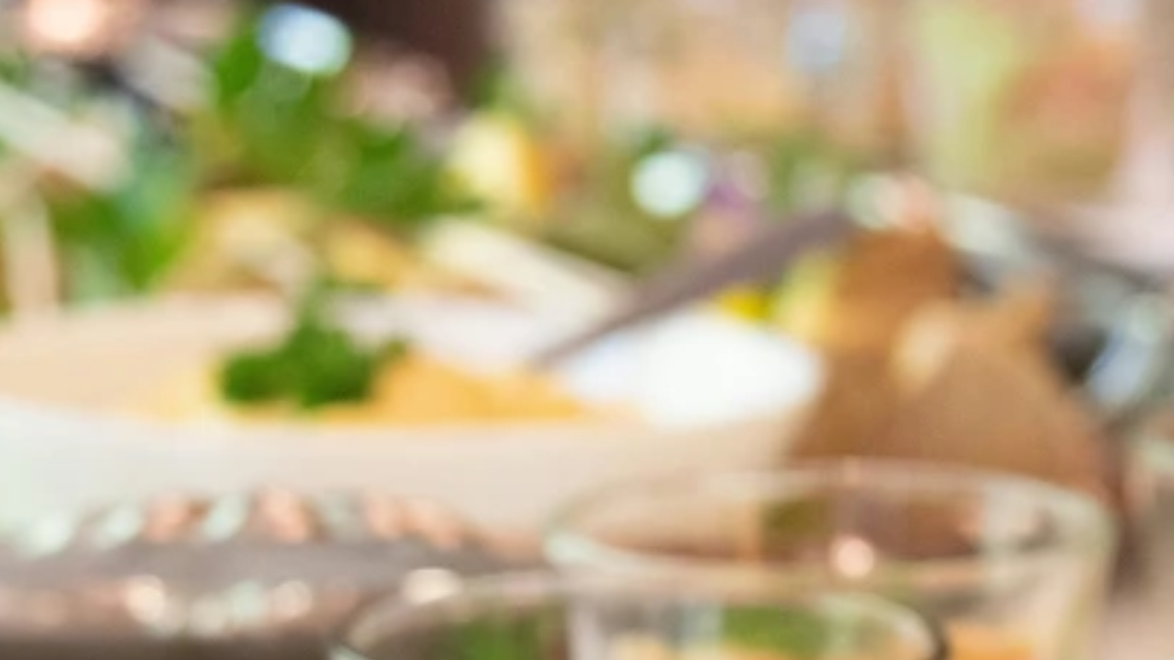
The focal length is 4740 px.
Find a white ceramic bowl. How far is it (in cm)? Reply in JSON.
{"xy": [474, 471], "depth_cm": 77.4}
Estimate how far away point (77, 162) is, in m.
1.10
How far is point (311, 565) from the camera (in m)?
0.73
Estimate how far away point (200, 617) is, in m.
0.73
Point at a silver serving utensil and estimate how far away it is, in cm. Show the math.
Pixel: (708, 278)
Edges: (530, 360), (848, 214)
Size in the image = sqrt((848 - 530)**2 + (360 - 214)**2) = 350 px
Real size ~ 6.5 cm
Distance from the camera = focal length * real size / size in the image = 4740 * 6.5 / 350 = 88.0 cm
